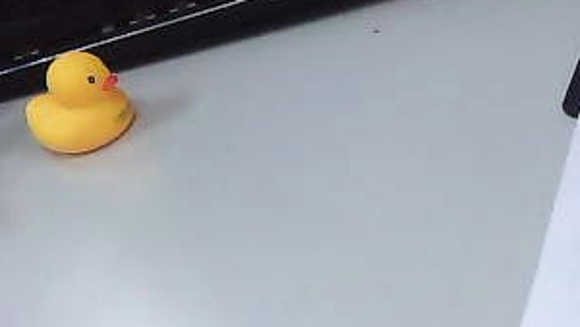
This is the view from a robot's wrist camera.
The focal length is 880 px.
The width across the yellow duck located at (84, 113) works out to 48 millimeters.
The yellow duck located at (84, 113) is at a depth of 425 millimeters.
